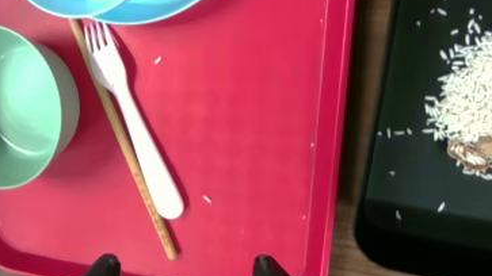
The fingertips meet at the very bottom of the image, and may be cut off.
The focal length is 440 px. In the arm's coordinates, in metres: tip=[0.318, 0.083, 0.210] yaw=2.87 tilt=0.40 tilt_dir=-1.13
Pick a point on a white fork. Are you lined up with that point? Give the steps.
White fork: at (106, 62)
Spot straight below the gripper: (270, 125)
Gap right in the image: about -0.119 m
Gap up in the image: about 0.040 m
Image right, in the arm's axes = (cos(yaw), sin(yaw)) = (cos(2.87), sin(2.87)) = (-0.963, 0.268)
Image up, in the arm's axes = (-sin(yaw), cos(yaw)) = (-0.268, -0.963)
Move = gap right * image right + gap up * image up = -0.119 * (-0.963, 0.268) + 0.040 * (-0.268, -0.963) = (0.104, -0.070) m
New position = tip + move = (0.318, 0.083) + (0.104, -0.070) = (0.422, 0.013) m
Distance to move = sqrt(0.104^2 + (-0.070)^2) = 0.125 m
Lined up (within 0.02 m)? 0.125 >= 0.02, so no
